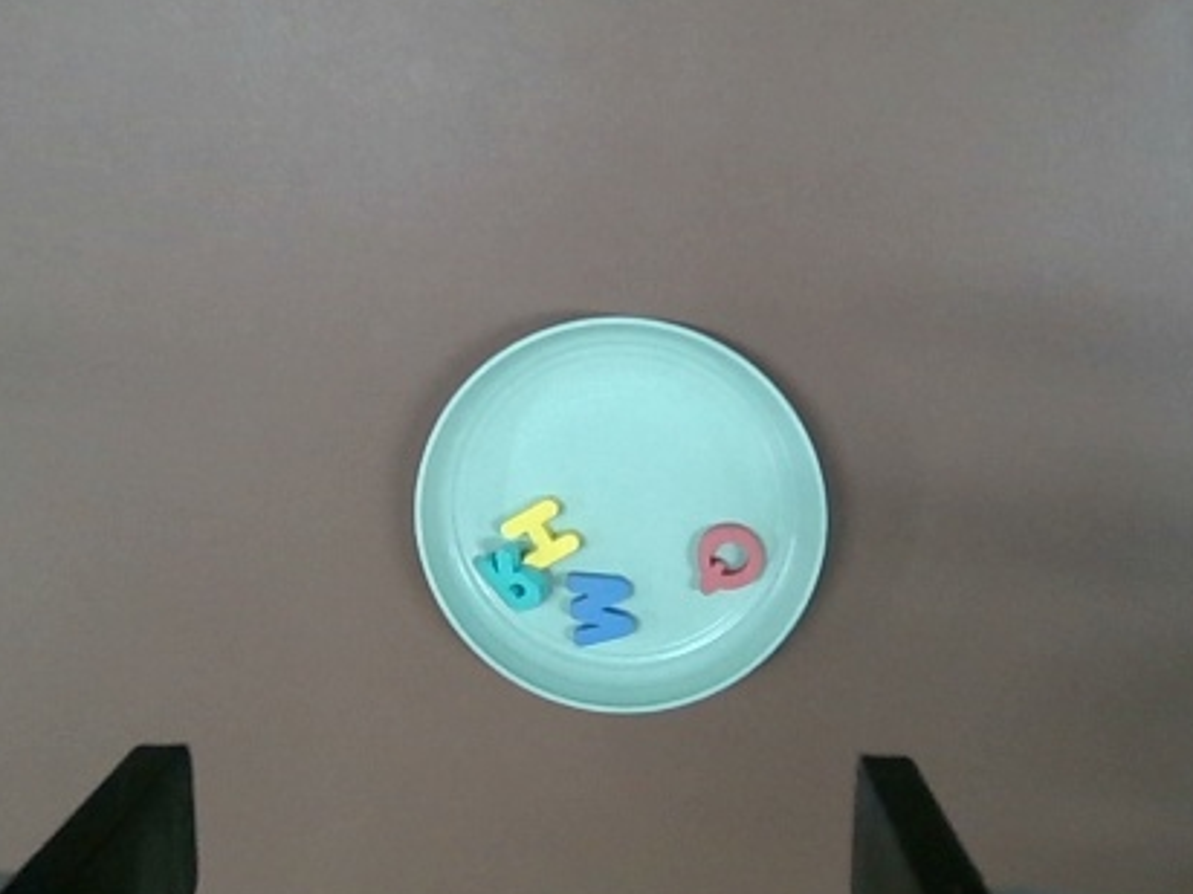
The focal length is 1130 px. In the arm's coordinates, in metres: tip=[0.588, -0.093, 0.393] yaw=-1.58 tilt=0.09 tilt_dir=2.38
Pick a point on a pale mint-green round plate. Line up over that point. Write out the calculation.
Pale mint-green round plate: pixel (629, 420)
Spot straight below the gripper: (628, 388)
Error right in the picture ~ 0.000 m
Error up in the picture ~ -0.016 m
Picture right, in the arm's axes = (cos(yaw), sin(yaw)) = (cos(-1.58), sin(-1.58)) = (-0.009, -1.000)
Picture up, in the arm's axes = (-sin(yaw), cos(yaw)) = (1.000, -0.009)
Move = error right * picture right + error up * picture up = 0.000 * (-0.009, -1.000) + (-0.016) * (1.000, -0.009) = (-0.016, 0.000) m
New position = tip + move = (0.588, -0.093) + (-0.016, 0.000) = (0.572, -0.093) m
Distance to move = sqrt((-0.016)**2 + 0.000**2) = 0.016 m
Lined up to begin with (within 0.02 m)? 0.016 < 0.02, so yes
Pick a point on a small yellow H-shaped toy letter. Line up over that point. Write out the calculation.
Small yellow H-shaped toy letter: pixel (551, 548)
Spot straight below the gripper: (628, 388)
Error right in the picture ~ -0.039 m
Error up in the picture ~ -0.080 m
Picture right, in the arm's axes = (cos(yaw), sin(yaw)) = (cos(-1.58), sin(-1.58)) = (-0.009, -1.000)
Picture up, in the arm's axes = (-sin(yaw), cos(yaw)) = (1.000, -0.009)
Move = error right * picture right + error up * picture up = -0.039 * (-0.009, -1.000) + (-0.080) * (1.000, -0.009) = (-0.080, 0.040) m
New position = tip + move = (0.588, -0.093) + (-0.080, 0.040) = (0.508, -0.053) m
Distance to move = sqrt((-0.080)**2 + 0.040**2) = 0.089 m
Lined up to begin with (within 0.02 m)? 0.089 >= 0.02, so no
